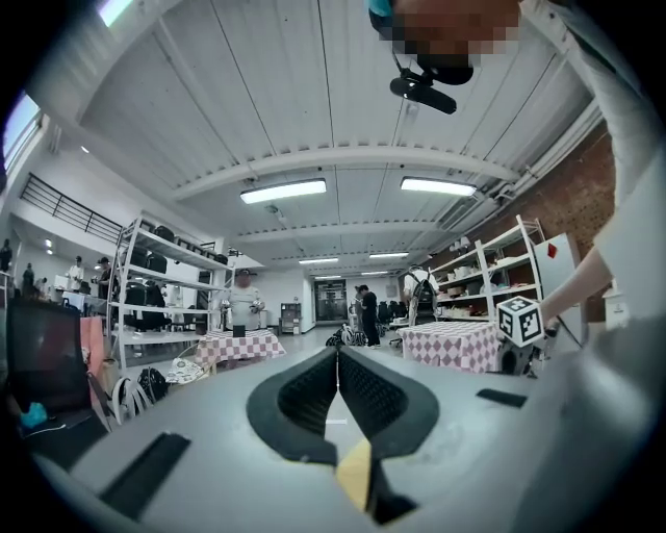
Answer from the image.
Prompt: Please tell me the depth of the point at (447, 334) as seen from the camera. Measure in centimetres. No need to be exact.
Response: 99 centimetres

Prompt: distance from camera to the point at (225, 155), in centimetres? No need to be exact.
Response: 152 centimetres

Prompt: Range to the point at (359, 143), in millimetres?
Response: 1600 millimetres

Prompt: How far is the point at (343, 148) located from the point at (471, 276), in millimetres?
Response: 3240 millimetres

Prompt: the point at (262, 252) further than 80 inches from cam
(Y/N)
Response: Y

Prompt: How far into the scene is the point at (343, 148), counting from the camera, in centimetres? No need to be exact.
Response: 163 centimetres

